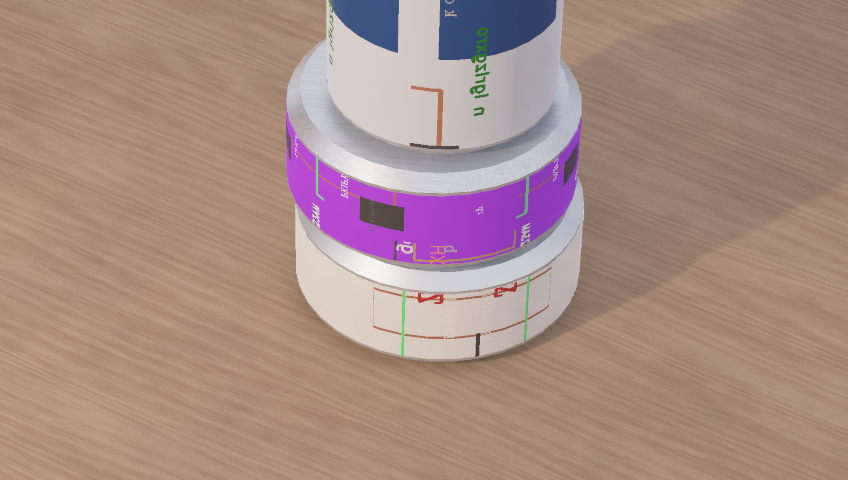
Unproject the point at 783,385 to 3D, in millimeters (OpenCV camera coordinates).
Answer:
(104, 42, 881)

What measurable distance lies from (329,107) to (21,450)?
13.0 cm

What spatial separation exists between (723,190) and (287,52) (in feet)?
0.50

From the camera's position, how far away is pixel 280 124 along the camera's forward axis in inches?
38.08

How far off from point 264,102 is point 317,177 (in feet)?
0.41

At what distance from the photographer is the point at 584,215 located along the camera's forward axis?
93.7 centimetres

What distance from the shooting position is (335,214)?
0.86 meters

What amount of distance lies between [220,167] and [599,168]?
11.9 centimetres

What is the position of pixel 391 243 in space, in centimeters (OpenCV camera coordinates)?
(-0.9, 0.1, 85.4)

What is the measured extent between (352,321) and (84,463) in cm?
8.9

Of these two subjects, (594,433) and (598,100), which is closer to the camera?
(594,433)

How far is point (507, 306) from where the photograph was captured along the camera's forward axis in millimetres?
871

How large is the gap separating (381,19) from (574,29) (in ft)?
0.66

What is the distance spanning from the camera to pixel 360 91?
0.84m

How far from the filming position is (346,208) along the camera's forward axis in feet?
2.80

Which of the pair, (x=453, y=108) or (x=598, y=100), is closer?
(x=453, y=108)

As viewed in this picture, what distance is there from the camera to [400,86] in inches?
32.63

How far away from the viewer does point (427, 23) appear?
31.98 inches

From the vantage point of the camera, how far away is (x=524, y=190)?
85.0 cm

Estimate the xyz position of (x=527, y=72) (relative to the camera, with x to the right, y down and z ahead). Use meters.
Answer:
(0.028, -0.046, 0.834)

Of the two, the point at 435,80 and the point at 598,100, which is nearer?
the point at 435,80
